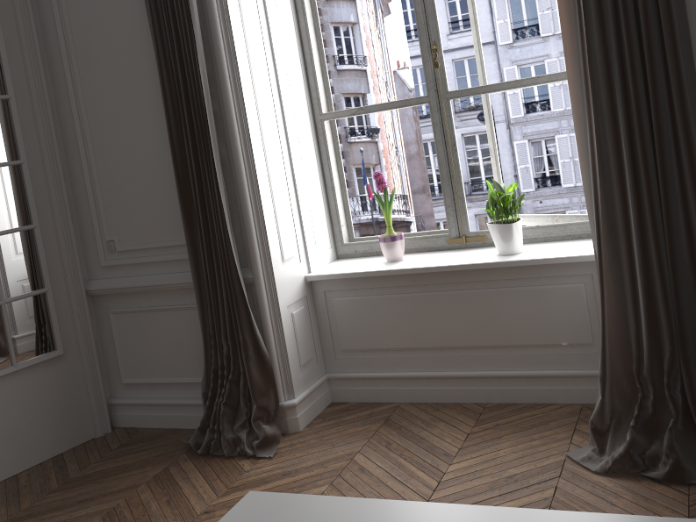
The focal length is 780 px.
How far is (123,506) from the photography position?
132 inches

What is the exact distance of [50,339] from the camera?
4.02 m

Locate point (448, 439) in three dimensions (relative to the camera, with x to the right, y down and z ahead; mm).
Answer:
(435, 771, 3493)

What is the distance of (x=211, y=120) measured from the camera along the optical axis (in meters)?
3.55

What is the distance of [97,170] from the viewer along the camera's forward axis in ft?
13.3

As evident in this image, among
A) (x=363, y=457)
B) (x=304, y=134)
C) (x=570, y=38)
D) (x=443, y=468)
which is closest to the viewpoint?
(x=570, y=38)

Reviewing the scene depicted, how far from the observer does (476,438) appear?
11.3 ft

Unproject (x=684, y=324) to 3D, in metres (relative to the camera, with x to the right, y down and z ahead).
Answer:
(1.22, 0.23, 2.88)

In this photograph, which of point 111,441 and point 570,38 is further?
point 111,441

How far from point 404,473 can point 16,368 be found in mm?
1986

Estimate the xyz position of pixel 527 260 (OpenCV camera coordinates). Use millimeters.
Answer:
(809, -6, 3544)

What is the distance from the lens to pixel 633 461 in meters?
2.91

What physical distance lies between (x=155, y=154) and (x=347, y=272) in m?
1.14

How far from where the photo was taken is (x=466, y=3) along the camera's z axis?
652 centimetres

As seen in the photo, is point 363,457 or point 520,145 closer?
point 363,457

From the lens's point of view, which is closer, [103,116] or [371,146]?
[103,116]

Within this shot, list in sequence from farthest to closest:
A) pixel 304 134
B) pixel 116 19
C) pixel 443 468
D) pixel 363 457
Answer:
pixel 304 134 → pixel 116 19 → pixel 363 457 → pixel 443 468

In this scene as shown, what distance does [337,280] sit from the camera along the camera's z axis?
158 inches

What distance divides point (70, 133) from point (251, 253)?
1.26 m

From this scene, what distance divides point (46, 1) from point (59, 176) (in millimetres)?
931

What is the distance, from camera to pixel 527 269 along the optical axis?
361 cm

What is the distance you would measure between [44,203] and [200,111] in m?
1.04

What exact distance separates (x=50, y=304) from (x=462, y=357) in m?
2.10
